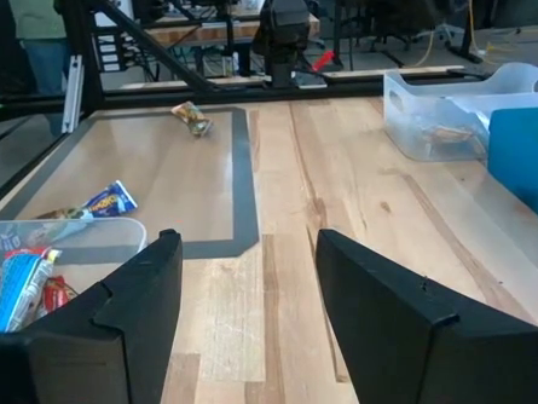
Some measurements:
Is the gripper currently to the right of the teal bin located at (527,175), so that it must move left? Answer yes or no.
No

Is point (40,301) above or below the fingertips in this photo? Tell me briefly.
Point (40,301) appears below the fingertips in the photo.

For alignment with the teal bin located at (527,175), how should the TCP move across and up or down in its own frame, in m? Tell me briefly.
Move the gripper 0.286 meters right and 0.068 meters down.

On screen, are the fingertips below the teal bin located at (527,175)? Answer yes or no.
Yes.

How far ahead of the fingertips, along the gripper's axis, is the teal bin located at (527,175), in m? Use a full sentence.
The fingertips would draw even with the teal bin located at (527,175) after a forward move of 0.260 meters.

